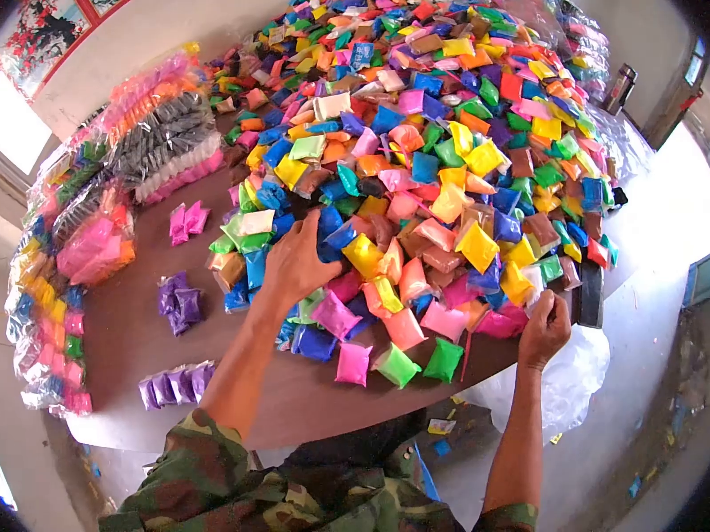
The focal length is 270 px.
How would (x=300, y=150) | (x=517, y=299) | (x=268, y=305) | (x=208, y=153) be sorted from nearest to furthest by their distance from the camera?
(x=268, y=305), (x=517, y=299), (x=300, y=150), (x=208, y=153)

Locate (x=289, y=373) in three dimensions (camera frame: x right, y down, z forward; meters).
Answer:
(-0.102, 0.169, 0.396)

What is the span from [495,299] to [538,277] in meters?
0.091

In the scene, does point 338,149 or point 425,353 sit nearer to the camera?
point 425,353

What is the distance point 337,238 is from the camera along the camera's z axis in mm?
424

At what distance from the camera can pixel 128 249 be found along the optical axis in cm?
50.6

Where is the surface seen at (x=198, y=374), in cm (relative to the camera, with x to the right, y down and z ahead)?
(-26.9, 19.0, 38.8)

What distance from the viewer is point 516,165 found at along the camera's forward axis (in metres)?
0.397

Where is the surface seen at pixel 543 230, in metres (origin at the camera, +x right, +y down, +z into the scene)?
(0.320, -0.059, 0.378)

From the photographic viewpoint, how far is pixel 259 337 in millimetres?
318

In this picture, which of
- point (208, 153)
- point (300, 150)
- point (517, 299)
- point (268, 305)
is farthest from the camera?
point (208, 153)

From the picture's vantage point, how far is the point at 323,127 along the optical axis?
43.9cm

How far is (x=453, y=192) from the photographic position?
377mm

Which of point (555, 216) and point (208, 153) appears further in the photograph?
point (208, 153)

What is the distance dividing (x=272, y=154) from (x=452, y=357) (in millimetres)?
468

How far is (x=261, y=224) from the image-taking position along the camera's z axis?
0.448 m

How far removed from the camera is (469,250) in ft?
1.189

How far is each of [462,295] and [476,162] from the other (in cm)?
21.4

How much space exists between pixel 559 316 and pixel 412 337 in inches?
9.38

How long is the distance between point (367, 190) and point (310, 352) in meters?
0.273

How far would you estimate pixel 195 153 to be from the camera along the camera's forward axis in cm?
50.9

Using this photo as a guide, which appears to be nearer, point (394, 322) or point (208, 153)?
point (394, 322)

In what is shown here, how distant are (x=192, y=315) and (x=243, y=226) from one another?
0.196 metres
